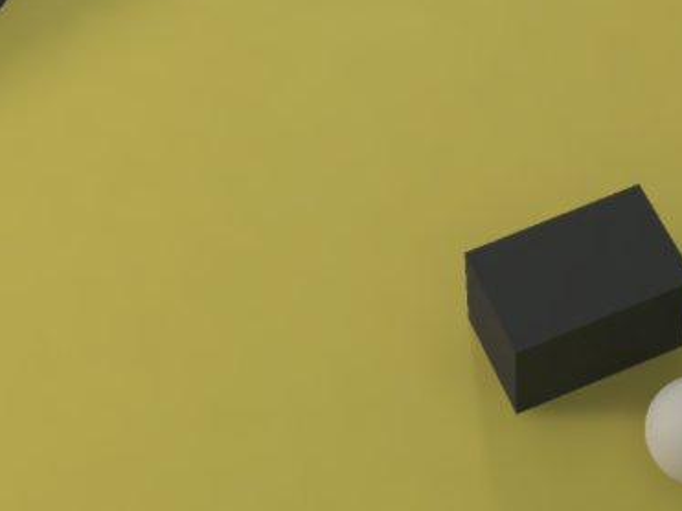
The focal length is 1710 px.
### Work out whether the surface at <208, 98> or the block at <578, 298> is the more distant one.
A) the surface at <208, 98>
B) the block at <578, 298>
A

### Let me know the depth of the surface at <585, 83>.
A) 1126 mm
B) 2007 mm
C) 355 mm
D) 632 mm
D

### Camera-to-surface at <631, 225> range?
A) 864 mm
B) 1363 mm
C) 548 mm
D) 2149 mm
C

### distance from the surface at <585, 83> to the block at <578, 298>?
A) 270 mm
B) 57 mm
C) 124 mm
C

